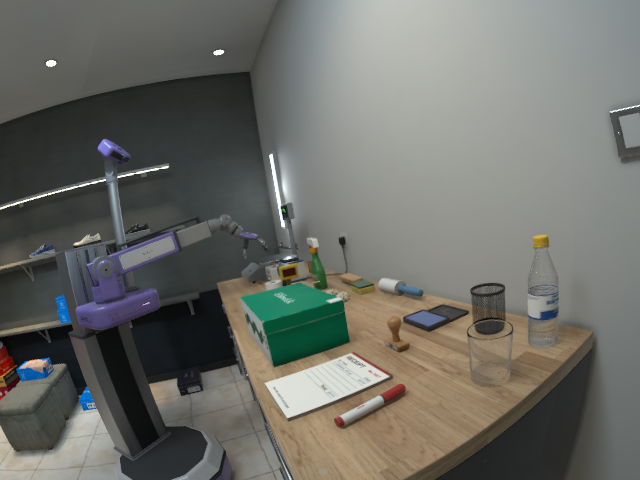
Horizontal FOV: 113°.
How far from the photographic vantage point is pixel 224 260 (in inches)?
109.33

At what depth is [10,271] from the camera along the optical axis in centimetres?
199.6

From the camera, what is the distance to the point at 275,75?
6.891 feet

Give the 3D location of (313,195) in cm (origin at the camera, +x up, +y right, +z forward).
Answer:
(25.9, -3.8, 186.6)

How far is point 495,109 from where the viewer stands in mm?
641

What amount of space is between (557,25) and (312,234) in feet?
5.658

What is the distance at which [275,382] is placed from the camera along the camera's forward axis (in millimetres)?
602

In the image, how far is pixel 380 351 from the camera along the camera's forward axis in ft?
2.234

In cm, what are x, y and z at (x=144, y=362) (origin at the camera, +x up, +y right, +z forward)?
(-111.7, -160.1, 250.4)

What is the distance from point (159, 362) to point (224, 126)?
7.366 ft

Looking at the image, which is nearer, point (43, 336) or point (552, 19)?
point (552, 19)

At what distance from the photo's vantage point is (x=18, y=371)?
64.90 inches

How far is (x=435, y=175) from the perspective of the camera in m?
0.899

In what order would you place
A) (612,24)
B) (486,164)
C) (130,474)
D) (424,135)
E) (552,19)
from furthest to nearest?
(130,474) → (424,135) → (486,164) → (552,19) → (612,24)

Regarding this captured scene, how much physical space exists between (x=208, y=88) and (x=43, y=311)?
8.552 feet

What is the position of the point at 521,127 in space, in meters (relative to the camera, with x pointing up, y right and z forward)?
(0.249, 0.445, 0.589)

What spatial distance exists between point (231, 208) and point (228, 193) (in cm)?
13.7

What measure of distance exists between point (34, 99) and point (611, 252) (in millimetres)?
3618

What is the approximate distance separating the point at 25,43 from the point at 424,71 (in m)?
2.405

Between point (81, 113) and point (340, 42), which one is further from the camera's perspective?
point (81, 113)

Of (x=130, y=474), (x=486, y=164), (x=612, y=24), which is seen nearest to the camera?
(x=612, y=24)

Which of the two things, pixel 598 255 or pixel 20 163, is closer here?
pixel 598 255

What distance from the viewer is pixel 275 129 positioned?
233.9 centimetres
